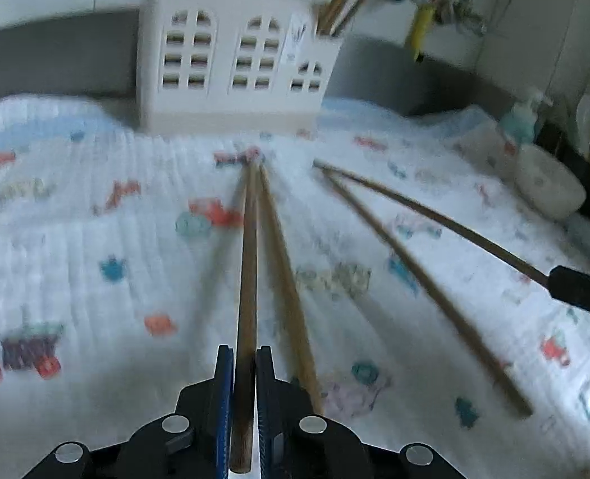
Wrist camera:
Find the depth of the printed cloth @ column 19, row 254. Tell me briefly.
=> Approximately 15.1 centimetres.
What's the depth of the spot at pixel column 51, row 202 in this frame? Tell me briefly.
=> It's 18.8 centimetres away.
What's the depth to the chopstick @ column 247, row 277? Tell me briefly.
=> It's roughly 15.4 centimetres from the lens.
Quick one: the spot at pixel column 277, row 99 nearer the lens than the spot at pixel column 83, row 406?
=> No.
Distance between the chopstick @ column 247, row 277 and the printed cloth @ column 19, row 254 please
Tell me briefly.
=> My estimate is 13.4 centimetres.
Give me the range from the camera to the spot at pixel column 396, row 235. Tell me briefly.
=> About 25.1 centimetres.
